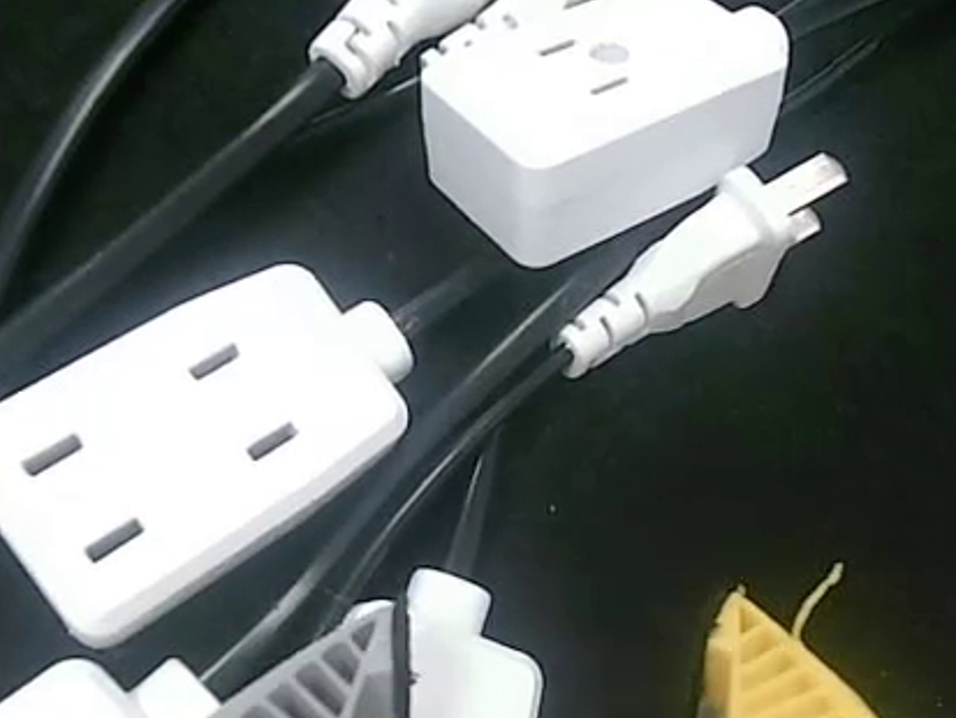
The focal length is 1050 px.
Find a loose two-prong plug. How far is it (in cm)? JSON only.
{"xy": [714, 269], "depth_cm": 15.7}
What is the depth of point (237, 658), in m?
0.136
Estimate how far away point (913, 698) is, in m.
0.176
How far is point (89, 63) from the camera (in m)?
0.152
